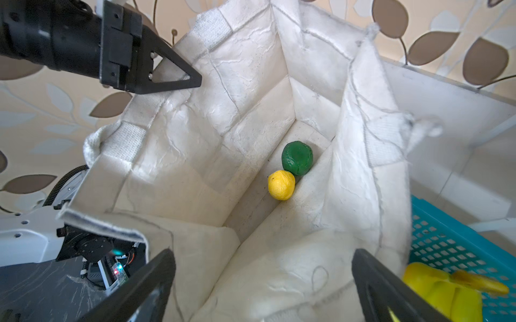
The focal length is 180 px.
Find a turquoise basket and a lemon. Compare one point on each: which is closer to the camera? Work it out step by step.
Turquoise basket: pixel (447, 239), depth ≈ 23.8 cm
Lemon: pixel (281, 184), depth ≈ 33.9 cm
Compare the depths: 23.8 < 33.9
Closer: turquoise basket
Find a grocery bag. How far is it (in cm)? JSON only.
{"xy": [251, 83], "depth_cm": 29.5}
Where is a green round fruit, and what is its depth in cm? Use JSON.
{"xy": [297, 157], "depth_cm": 35.8}
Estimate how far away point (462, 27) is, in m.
0.380
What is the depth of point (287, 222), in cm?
32.7
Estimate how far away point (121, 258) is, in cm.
36.9
